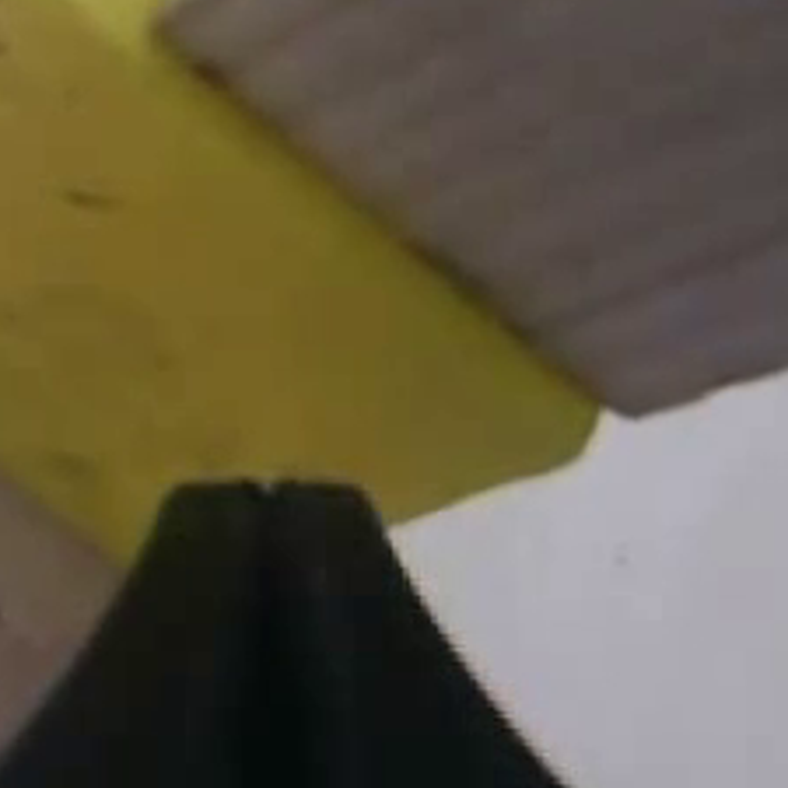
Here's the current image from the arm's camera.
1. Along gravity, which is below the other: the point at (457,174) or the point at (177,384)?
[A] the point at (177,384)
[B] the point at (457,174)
[A]
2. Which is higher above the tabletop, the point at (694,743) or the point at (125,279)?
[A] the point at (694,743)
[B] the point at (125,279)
[B]
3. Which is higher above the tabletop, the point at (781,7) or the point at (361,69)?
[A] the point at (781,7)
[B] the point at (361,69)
[A]
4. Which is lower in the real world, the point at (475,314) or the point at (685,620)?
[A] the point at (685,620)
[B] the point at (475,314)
[A]
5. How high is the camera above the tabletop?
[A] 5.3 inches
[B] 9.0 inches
[B]
